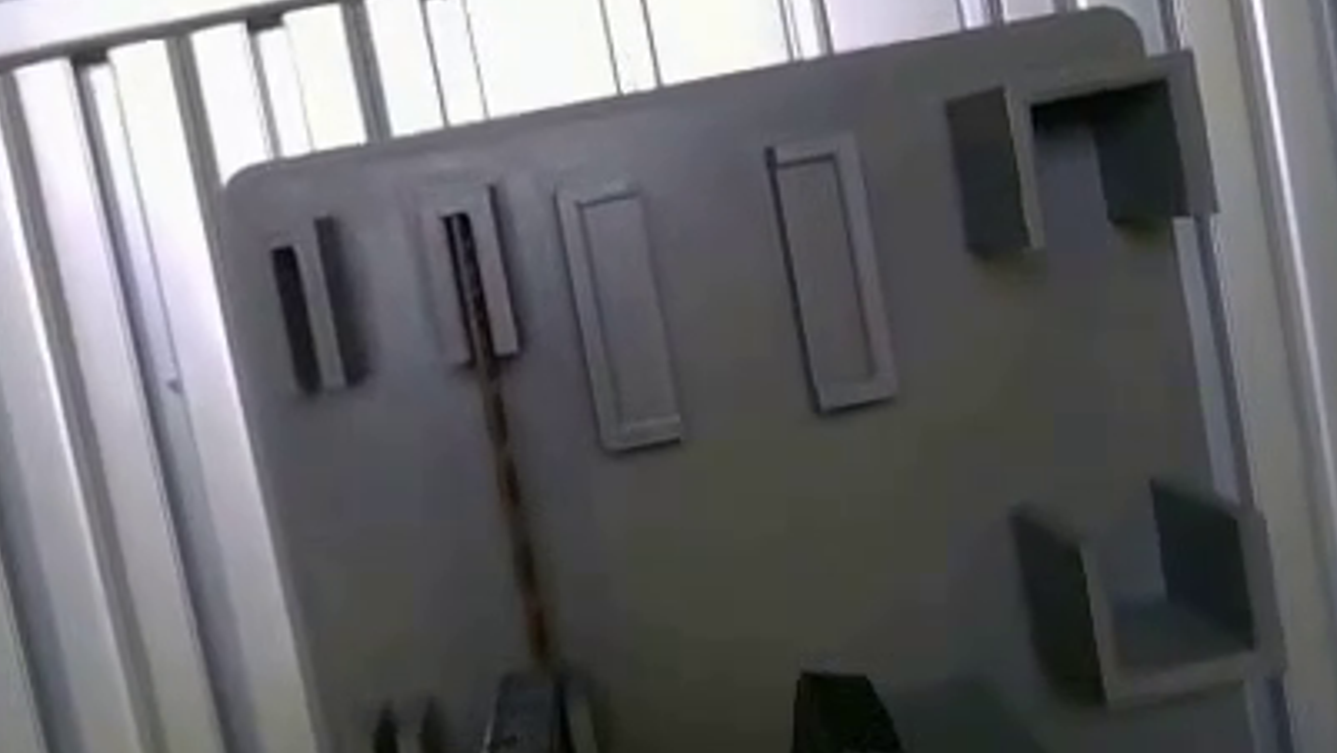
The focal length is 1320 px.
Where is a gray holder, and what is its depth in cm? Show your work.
Pixel: (1155, 608)
Endpoints: (1032, 615), (1264, 569)
Span in pixels = √((1264 - 1032)² + (615 - 569)²) = 237 px
Actual span ≈ 4.8 cm
Distance from the camera = focal length × actual span / span in pixels = 1320 × 4.8 / 237 = 26.7 cm
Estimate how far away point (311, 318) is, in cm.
27.1
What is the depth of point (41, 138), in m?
0.293
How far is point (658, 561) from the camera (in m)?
0.293
